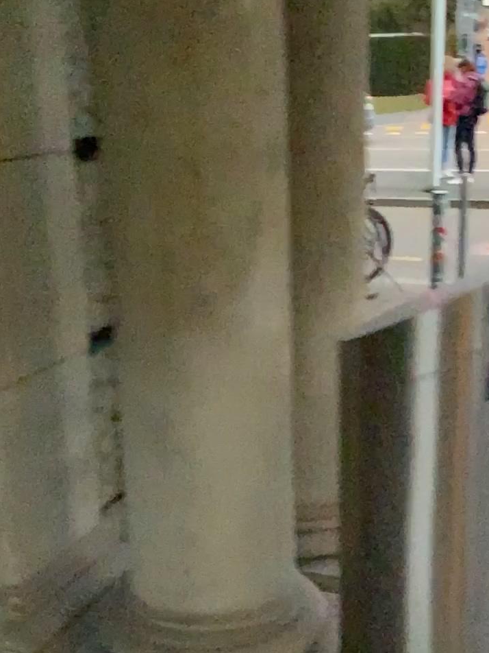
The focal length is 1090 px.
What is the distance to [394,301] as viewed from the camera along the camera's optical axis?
306 centimetres

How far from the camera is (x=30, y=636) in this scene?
260 cm

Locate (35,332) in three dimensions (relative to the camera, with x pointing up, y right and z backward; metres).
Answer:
(-0.01, -0.50, -2.64)

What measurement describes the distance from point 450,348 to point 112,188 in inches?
31.7

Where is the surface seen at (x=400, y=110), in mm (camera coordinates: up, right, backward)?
(578, 420, -2995)

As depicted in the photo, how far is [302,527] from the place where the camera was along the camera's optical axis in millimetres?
2547

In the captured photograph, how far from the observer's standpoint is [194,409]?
2375 millimetres

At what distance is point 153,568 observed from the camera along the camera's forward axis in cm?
254

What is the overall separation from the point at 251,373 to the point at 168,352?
0.61 ft

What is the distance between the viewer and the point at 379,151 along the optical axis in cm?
296

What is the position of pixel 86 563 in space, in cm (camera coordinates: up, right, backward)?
(-62, -41, -280)

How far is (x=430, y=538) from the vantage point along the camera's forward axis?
87.9 inches

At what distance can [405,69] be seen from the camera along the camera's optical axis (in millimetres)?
2992

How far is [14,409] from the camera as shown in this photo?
259 cm
